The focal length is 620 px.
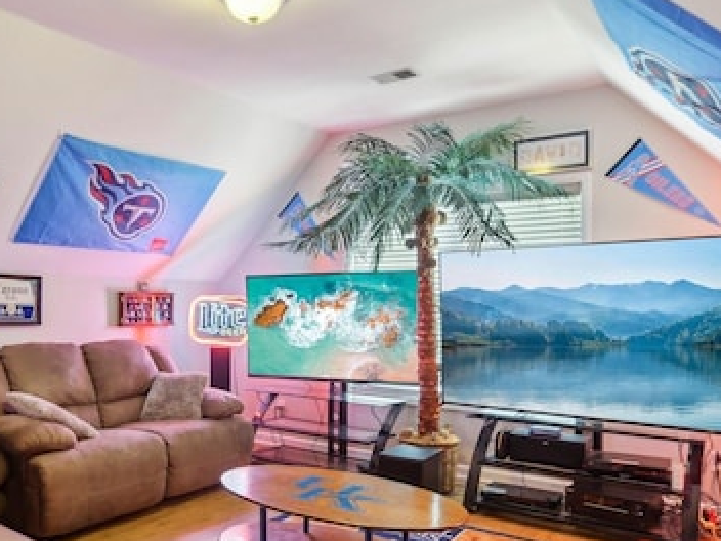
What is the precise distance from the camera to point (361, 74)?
3998mm

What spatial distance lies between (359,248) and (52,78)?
8.95 feet

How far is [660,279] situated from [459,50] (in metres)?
1.67

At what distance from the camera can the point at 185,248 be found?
5.23 meters

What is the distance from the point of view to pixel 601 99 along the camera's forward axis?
444 centimetres

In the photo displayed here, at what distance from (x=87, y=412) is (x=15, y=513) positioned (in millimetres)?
1010

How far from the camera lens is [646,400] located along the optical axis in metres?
3.67

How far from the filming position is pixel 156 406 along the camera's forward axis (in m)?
4.26

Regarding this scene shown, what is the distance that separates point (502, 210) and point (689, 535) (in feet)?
7.73

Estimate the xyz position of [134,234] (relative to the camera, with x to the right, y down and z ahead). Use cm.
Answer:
(-175, -28, 461)

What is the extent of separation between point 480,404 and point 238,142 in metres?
2.55

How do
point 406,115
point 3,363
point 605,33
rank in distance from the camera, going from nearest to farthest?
point 605,33, point 3,363, point 406,115

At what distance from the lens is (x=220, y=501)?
12.9 feet

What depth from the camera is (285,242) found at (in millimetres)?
5304

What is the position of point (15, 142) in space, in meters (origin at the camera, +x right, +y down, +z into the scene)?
(-2.05, -0.76, 3.49)

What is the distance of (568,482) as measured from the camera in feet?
13.8

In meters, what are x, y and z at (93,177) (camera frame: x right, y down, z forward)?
(-1.81, -0.63, 4.04)

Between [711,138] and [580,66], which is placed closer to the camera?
[711,138]

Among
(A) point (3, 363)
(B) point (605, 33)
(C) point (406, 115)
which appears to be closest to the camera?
(B) point (605, 33)

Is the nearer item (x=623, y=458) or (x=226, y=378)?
(x=623, y=458)

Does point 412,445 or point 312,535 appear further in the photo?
point 412,445

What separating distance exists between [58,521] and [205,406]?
1.44 metres

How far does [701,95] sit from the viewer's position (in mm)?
2677
